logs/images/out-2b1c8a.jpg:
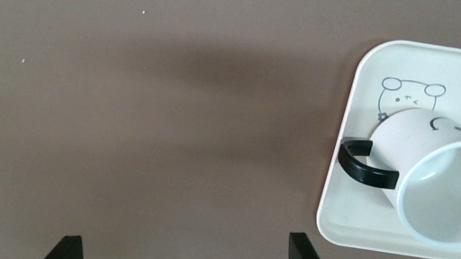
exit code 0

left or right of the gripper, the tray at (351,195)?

right

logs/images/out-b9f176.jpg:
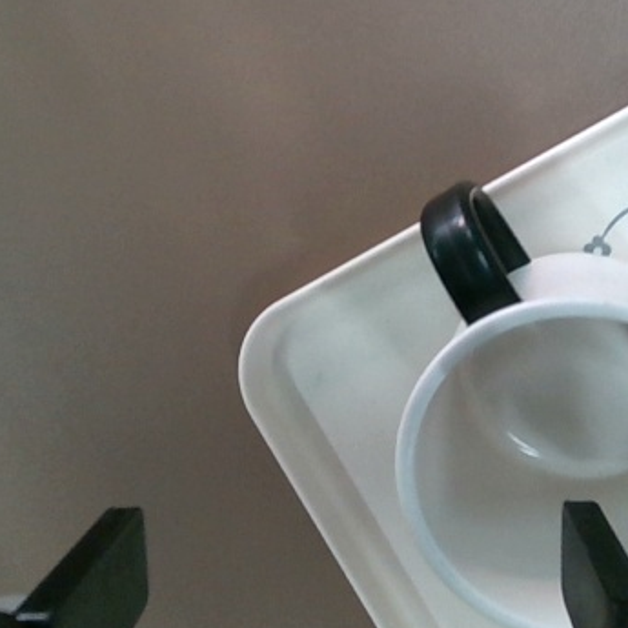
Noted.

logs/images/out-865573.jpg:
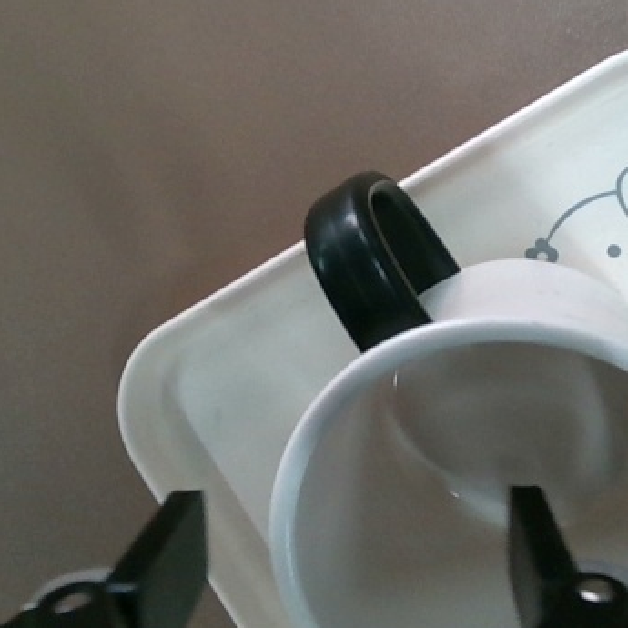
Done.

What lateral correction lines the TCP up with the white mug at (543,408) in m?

0.052 to the right

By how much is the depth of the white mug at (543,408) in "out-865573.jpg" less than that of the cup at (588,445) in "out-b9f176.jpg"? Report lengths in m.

0.049

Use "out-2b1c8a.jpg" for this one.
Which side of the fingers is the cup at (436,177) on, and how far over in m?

0.236 to the right

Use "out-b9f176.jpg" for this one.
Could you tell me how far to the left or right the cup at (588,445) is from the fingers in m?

0.079 to the right

